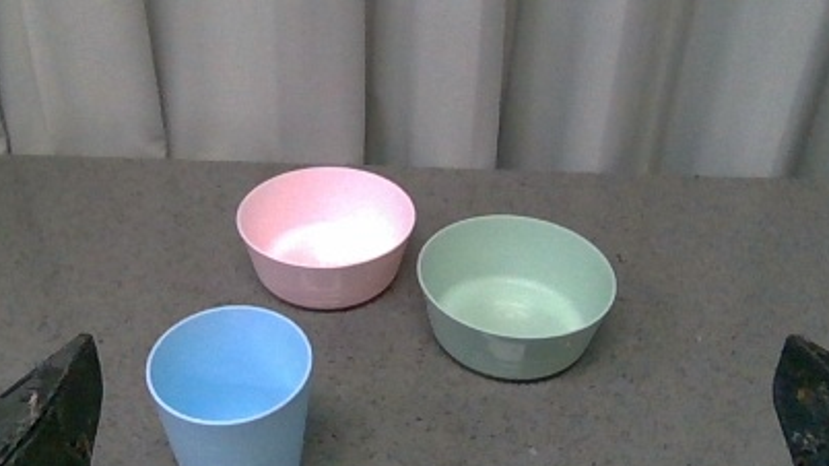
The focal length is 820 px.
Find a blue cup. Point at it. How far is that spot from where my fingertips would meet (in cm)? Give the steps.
Where the fingertips would meet: at (418, 357), depth ≈ 10.0 cm
Blue cup: at (231, 368), depth ≈ 42.7 cm
Forward = object depth - fingertip depth = 42.7 - 10.0 = 32.7 cm
Right of the fingertips ≈ -7.1 cm
Down from the fingertips ≈ 7.9 cm
Total distance = √(forward² + right² + down²) = √(32.7² + (-7.1)² + 7.9²) = 34.4 cm
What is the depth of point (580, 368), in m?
0.494
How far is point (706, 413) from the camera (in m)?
0.464
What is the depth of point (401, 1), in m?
0.657
